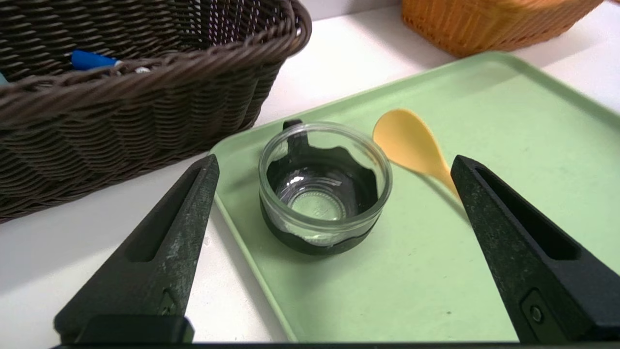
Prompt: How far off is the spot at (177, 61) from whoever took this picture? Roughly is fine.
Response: ~0.15 meters.

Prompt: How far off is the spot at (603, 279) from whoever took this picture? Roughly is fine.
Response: ~0.07 meters.

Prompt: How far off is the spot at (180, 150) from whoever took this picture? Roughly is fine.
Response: ~0.22 meters.

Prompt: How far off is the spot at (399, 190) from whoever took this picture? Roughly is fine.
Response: ~0.24 meters.

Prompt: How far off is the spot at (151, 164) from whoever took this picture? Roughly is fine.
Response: ~0.22 meters.

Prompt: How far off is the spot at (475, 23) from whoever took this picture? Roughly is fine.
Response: ~0.33 meters.

